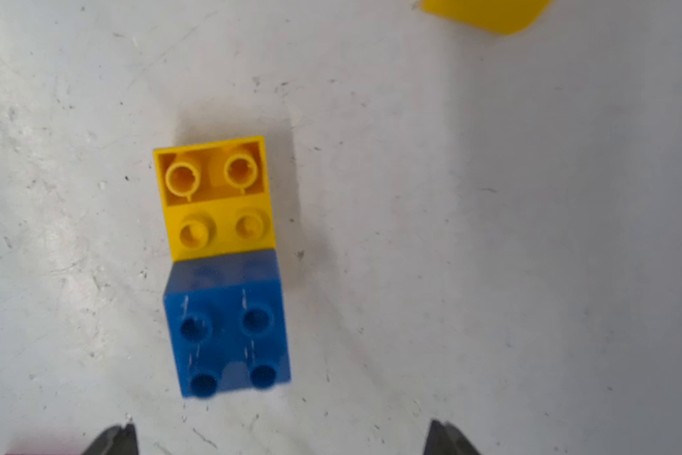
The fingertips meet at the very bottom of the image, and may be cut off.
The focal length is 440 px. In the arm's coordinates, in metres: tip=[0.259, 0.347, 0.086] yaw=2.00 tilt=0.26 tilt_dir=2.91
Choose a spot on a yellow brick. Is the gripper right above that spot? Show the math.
Yellow brick: at (213, 177)
Where the gripper would land: (268, 378)
Gap right in the picture ≈ -0.014 m
Gap up in the picture ≈ 0.047 m
Picture right, in the arm's axes = (cos(yaw), sin(yaw)) = (cos(2.00), sin(2.00)) = (-0.416, 0.909)
Picture up, in the arm's axes = (-sin(yaw), cos(yaw)) = (-0.909, -0.416)
Move = gap right × picture right + gap up × picture up = -0.014 × (-0.416, 0.909) + 0.047 × (-0.909, -0.416) = (-0.037, -0.032) m
New position = tip + move = (0.259, 0.347) + (-0.037, -0.032) = (0.222, 0.315) m
Distance to move = √((-0.037)² + (-0.032)²) = 0.049 m
Lined up (within 0.02 m)? 0.049 ≥ 0.02, so no
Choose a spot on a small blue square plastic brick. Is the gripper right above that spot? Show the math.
Small blue square plastic brick: at (222, 293)
Where the gripper would land: (268, 378)
Gap right in the picture ≈ -0.012 m
Gap up in the picture ≈ 0.023 m
Picture right, in the arm's axes = (cos(yaw), sin(yaw)) = (cos(2.00), sin(2.00)) = (-0.416, 0.909)
Picture up, in the arm's axes = (-sin(yaw), cos(yaw)) = (-0.909, -0.416)
Move = gap right × picture right + gap up × picture up = -0.012 × (-0.416, 0.909) + 0.023 × (-0.909, -0.416) = (-0.016, -0.020) m
New position = tip + move = (0.259, 0.347) + (-0.016, -0.020) = (0.243, 0.327) m
Distance to move = √((-0.016)² + (-0.020)²) = 0.026 m
Lined up (within 0.02 m)? 0.026 ≥ 0.02, so no
